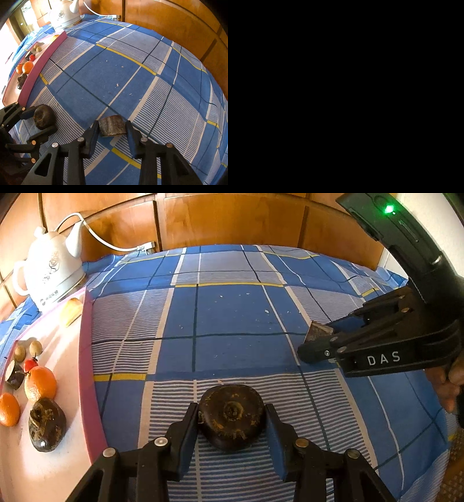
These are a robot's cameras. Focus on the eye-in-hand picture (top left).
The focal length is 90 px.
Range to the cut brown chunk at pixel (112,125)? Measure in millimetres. Around 99 mm
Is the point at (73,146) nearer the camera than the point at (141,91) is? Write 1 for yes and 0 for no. 1
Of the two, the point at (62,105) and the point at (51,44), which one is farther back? The point at (51,44)
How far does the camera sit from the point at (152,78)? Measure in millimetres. Around 154 mm
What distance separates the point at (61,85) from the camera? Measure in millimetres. Around 152 mm
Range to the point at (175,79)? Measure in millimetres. Around 152 mm
